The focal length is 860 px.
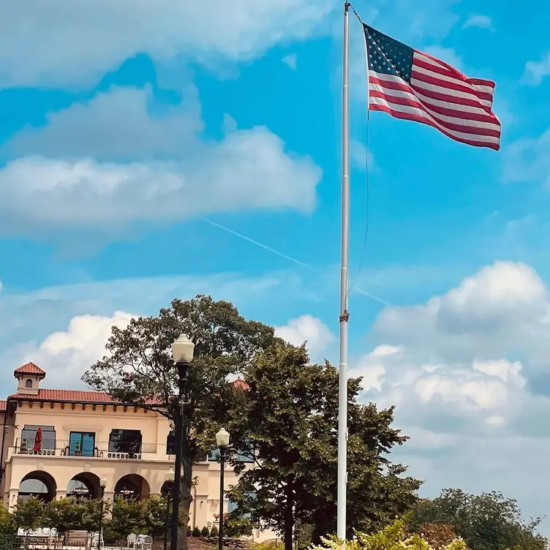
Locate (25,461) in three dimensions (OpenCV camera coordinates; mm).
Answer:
(-16656, 12461, 57188)

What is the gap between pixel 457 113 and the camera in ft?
51.7

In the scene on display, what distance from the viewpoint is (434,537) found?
3250cm

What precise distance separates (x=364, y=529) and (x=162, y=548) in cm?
1949

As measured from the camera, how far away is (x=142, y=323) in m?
51.1

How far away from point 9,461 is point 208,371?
1911cm

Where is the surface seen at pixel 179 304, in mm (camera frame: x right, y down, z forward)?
(-5763, 1789, 51781)

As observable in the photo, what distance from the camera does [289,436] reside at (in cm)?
3625

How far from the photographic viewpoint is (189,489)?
2041 inches

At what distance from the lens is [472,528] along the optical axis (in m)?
44.7

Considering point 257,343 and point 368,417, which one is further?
point 257,343

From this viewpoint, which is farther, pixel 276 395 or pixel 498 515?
pixel 498 515

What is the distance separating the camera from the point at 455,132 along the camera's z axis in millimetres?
15750

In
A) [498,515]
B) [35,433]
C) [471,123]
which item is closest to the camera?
[471,123]

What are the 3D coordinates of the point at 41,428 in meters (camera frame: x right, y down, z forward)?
(-16.78, 11.06, 61.59)

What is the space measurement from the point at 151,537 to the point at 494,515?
19468mm

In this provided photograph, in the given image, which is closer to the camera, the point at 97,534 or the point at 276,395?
the point at 276,395

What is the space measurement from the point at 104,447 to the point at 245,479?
27439mm

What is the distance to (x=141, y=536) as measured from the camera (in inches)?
1853

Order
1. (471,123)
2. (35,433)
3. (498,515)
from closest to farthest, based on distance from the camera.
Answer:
(471,123), (498,515), (35,433)

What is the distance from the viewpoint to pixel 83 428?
6234cm

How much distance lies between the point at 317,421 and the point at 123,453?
26.6 metres

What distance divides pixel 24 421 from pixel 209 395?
19.6 m
